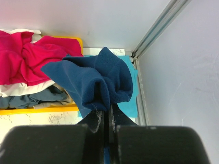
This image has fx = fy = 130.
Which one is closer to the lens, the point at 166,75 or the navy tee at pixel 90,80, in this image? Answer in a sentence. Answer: From the camera's viewpoint, the closer of the point at 166,75 and the navy tee at pixel 90,80 is the navy tee at pixel 90,80.
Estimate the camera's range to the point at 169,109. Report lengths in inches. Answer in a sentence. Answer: The camera sees the point at 169,109 at a depth of 15.7 in.
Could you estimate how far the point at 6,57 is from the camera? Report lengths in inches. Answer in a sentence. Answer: Seen from the camera, the point at 6,57 lies at a depth of 11.9 in.
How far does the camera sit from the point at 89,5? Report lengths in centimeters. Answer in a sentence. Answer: From the viewpoint of this photo, the point at 89,5 is 34.0 cm away.
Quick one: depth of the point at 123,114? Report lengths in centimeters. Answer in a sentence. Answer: From the lens, the point at 123,114 is about 9.7 cm away.
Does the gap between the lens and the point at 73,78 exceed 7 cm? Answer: yep
